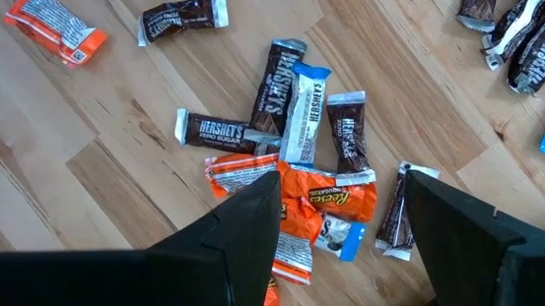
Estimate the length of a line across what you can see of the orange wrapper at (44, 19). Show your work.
Real span ≈ 7.7 cm
Endpoints: (18, 0), (92, 54)
Span in pixels = √((92 − 18)² + (54 − 0)²) = 92 px
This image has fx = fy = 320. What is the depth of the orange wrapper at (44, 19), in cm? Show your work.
Depth = focal length × real span ÷ span in pixels = 320 × 7.7 ÷ 92 = 26.8 cm
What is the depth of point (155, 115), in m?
0.276
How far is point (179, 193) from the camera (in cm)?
28.0
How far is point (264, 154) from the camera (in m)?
0.265
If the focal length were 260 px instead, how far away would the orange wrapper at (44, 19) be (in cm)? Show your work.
Depth = focal length × real span ÷ span in pixels = 260 × 7.7 ÷ 92 = 21.8 cm
